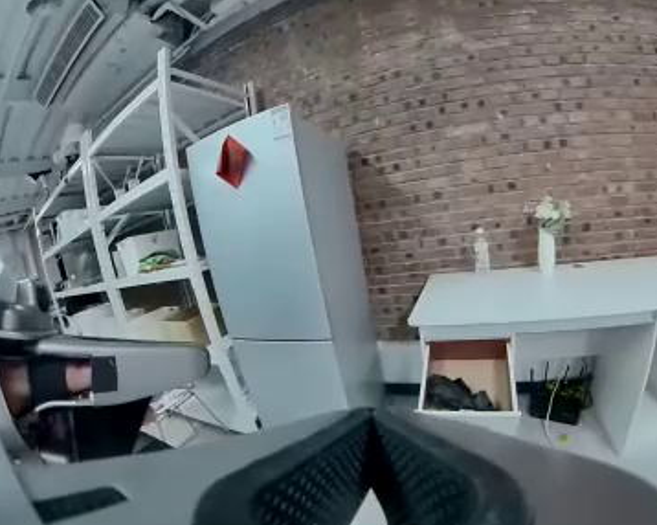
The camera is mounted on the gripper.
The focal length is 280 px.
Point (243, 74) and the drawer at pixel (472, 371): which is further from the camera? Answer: point (243, 74)
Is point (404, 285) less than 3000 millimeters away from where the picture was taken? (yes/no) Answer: yes
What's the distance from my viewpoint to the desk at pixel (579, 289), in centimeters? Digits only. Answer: 77
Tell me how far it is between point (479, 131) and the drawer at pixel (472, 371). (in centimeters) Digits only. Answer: 106
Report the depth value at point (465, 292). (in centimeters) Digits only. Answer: 101
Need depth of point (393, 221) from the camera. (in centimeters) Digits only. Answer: 139
